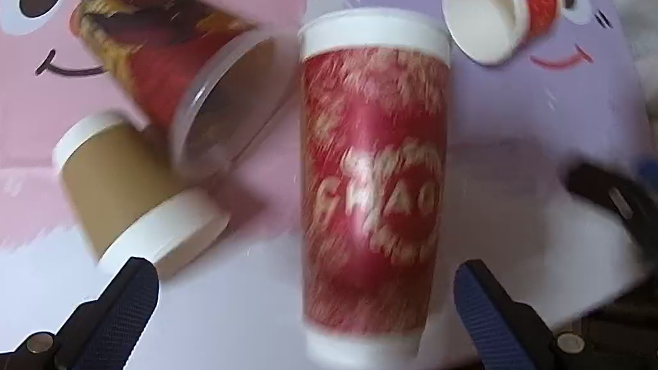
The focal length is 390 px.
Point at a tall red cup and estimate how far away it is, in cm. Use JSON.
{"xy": [374, 182], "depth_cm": 17.8}
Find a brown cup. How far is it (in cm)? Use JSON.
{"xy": [132, 189], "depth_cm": 17.5}
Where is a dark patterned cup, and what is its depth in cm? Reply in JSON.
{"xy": [184, 68], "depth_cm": 17.0}
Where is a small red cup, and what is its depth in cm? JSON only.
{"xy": [502, 11], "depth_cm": 23.3}
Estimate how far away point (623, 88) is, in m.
0.309
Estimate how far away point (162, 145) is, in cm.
20.1
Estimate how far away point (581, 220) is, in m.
0.275
